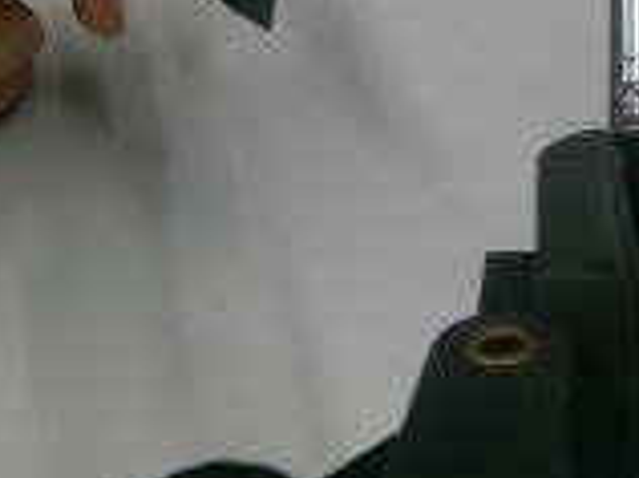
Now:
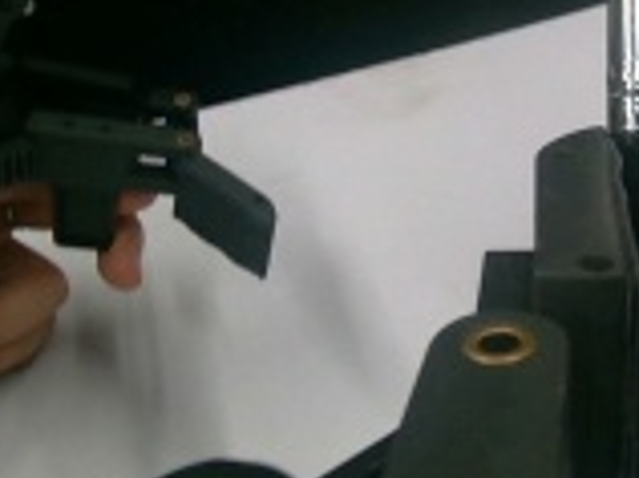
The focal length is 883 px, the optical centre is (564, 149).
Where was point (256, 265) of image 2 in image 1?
[259, 15]
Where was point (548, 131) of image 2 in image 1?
out of view
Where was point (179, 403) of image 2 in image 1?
[184, 162]
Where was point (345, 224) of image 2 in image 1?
out of view
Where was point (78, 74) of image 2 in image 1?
out of view
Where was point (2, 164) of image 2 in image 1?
out of view
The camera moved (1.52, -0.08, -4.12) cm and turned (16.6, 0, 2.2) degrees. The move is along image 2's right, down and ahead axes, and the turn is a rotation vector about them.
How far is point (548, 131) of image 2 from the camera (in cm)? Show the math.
Same point in image 1: out of view, so can't triangulate
Estimated depth: about 41.6 cm
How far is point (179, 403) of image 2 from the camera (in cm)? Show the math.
Same point in image 1: (184, 162)
Lens distortion: small
Corrected for the turn = (184, 162) rotated by (-16.6, 0, -2.2) degrees = (171, 442)
Disparity in y = 442 - 403 = 39 px
Pixels from centre = 442 - 149 = 293 px
Depth = (focal length * move down - pixels from centre * move ahead) / disparity = (883 * (-0.08) - 293 * (-4.12)) / 39 = (-70.64 - (-1207.16)) / 39 = 1136.52 / 39 = 29.1 cm
